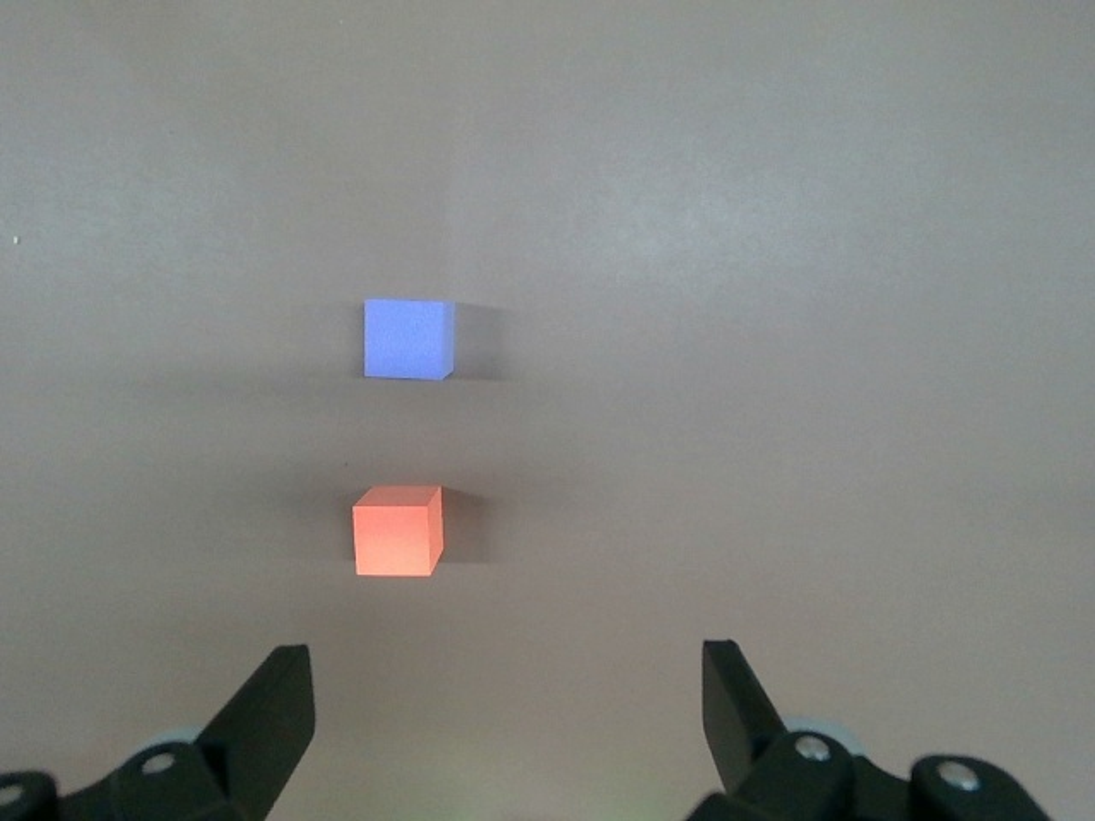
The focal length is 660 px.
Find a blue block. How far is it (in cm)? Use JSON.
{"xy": [408, 332], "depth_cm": 50.6}
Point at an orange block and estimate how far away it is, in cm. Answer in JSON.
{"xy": [397, 517], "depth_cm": 53.9}
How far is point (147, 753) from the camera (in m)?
0.11
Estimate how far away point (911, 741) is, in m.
0.63
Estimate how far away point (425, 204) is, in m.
0.54
